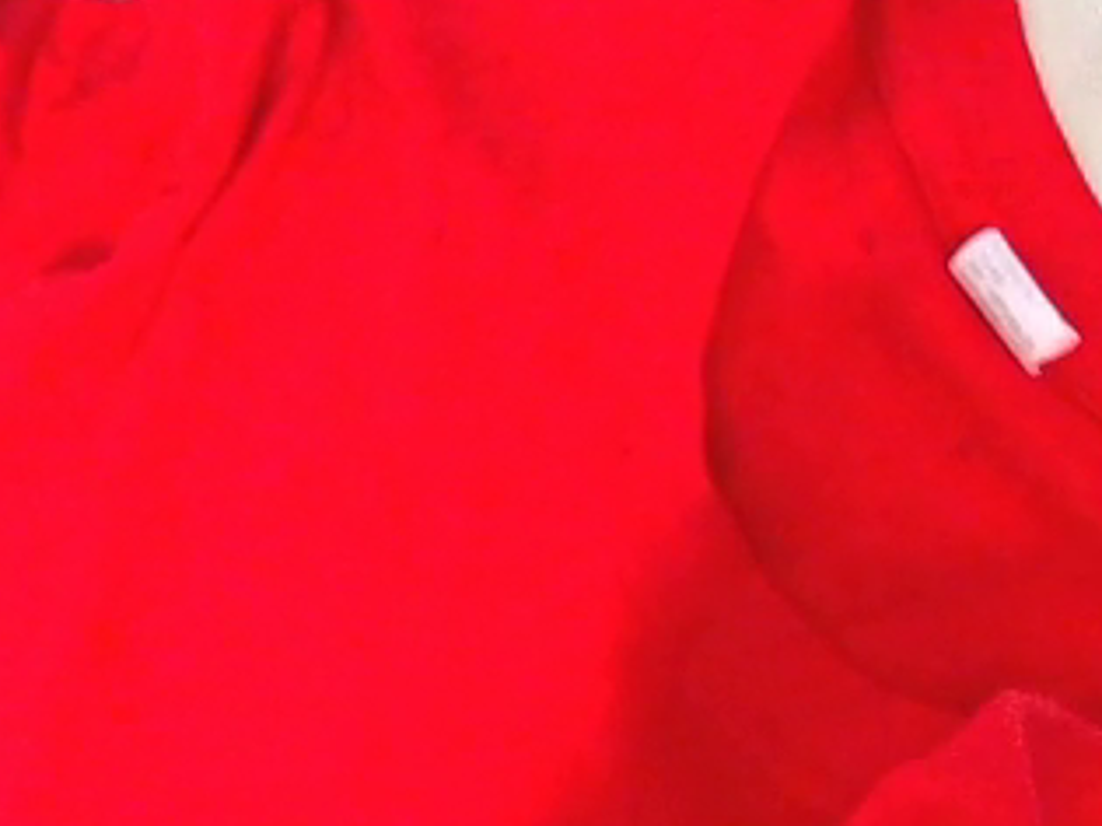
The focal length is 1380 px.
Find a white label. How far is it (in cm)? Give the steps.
Location: (1033, 330)
Edges: (966, 241), (1055, 358)
Apparent span = √((1055 - 966)² + (358 - 241)²) = 147 px
Actual span ≈ 2.7 cm
Depth = focal length × actual span / apparent span = 1380 × 2.7 / 147 = 25.3 cm
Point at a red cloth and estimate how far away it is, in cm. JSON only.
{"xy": [414, 582], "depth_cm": 27.8}
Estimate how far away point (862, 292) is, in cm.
25.4
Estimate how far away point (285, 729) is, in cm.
28.4
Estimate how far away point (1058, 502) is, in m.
0.239
